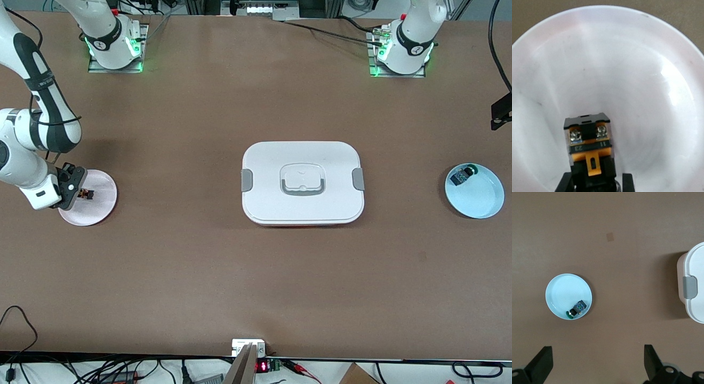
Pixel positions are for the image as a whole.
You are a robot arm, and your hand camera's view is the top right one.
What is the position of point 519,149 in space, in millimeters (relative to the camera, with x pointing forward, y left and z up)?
(179, 75, -46)

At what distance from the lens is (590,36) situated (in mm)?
162

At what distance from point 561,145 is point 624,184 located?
0.224ft

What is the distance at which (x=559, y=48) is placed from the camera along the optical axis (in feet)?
0.544

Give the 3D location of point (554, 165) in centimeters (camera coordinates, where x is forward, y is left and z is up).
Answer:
(18.1, 4.7, -6.1)

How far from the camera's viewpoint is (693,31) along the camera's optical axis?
0.160 m

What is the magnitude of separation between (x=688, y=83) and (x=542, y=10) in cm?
12.6

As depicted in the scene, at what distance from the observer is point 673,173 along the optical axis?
0.171 metres

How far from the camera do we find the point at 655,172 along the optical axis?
0.174 metres

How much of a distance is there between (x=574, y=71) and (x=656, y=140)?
0.285 feet

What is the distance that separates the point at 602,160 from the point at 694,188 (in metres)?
0.085

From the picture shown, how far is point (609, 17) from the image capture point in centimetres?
15.4

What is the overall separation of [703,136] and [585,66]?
108 millimetres

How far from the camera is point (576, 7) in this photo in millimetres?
167

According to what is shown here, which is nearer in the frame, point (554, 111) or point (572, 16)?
point (572, 16)

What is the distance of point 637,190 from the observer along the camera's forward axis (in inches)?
6.98

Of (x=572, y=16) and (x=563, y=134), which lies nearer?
(x=572, y=16)

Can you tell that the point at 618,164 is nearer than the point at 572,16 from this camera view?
No

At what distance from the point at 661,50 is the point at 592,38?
5.2 centimetres

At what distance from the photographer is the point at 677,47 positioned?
153mm

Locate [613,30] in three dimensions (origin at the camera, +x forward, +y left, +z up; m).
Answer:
(0.159, -0.004, 0.048)
